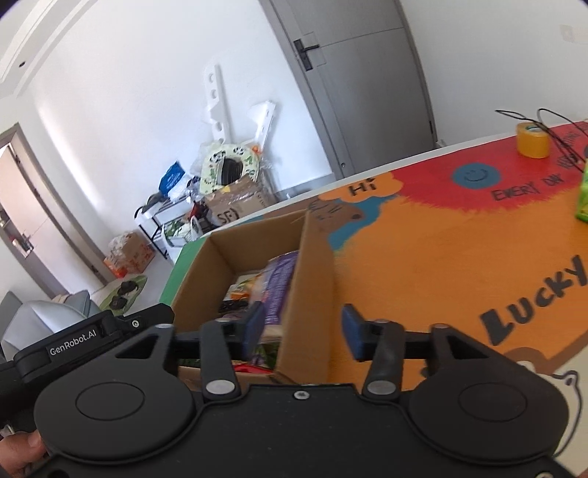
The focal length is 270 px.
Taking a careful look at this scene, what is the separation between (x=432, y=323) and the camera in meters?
0.260

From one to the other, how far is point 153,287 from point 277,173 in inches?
53.77

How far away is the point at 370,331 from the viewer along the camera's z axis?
0.311 feet

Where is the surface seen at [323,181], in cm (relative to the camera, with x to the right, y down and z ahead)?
(16.7, -46.9, 206.6)

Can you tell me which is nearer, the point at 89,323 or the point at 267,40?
the point at 89,323

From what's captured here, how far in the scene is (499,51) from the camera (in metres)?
0.663

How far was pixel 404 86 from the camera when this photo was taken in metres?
1.603

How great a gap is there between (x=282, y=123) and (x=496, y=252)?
175.9 centimetres

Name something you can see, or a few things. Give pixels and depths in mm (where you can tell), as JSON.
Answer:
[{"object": "yellow tape roll", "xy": [533, 140]}, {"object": "purple packet", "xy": [279, 283], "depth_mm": 275}]

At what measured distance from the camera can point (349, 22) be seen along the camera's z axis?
1341 millimetres

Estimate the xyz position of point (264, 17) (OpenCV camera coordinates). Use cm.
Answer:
(-24.2, -144.6, 131.1)

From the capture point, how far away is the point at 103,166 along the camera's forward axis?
1.883 m

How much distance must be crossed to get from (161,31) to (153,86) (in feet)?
1.409

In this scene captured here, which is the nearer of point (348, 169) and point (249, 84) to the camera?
point (249, 84)

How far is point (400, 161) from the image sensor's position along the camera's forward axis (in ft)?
1.765

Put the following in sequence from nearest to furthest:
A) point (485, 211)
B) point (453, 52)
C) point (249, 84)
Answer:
point (485, 211), point (453, 52), point (249, 84)

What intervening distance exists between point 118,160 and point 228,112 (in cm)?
107.3

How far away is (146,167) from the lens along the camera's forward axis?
6.330 ft
